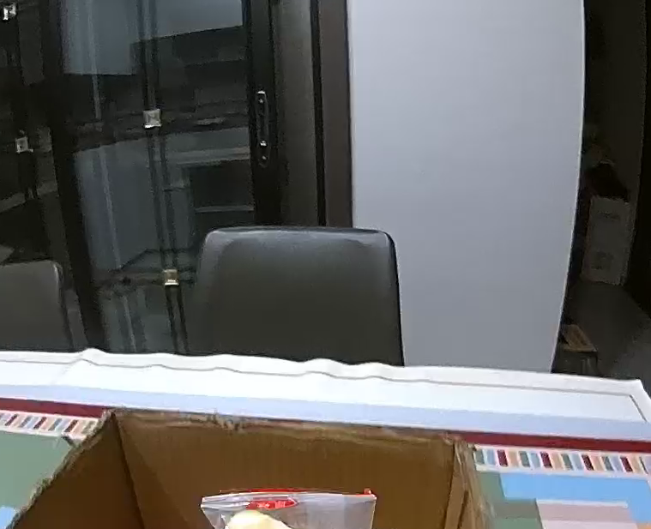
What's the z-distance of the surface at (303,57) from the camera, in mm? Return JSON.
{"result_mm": 1367}
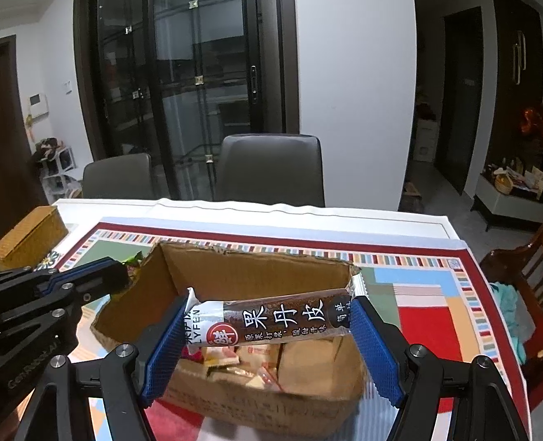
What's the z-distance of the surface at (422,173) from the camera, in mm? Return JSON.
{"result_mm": 2639}
